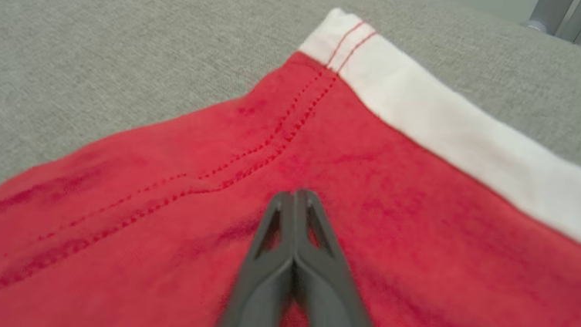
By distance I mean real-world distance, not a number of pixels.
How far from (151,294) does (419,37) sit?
0.165 meters

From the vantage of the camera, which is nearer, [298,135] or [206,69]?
[298,135]

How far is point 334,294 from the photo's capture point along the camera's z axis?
0.070 metres

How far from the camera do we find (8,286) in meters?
0.091

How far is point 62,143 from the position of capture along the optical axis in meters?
0.132

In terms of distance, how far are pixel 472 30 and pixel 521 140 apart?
10.2cm

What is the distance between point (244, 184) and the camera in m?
0.114

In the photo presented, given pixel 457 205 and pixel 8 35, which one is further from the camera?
pixel 8 35

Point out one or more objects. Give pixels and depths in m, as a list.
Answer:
- red garment [93, 265]: 0.095 m

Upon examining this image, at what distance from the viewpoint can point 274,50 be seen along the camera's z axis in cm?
17.2

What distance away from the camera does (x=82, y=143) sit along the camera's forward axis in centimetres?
13.1

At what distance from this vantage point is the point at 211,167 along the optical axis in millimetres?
118

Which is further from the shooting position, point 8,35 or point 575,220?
point 8,35

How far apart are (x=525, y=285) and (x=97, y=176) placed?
0.120 m

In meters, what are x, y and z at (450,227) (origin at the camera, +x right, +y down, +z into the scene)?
(0.043, 0.017, 0.103)

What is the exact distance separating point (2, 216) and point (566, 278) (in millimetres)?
152

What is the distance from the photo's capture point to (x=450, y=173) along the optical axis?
11.1cm

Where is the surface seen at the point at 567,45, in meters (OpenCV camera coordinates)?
(0.142, -0.060, 0.197)
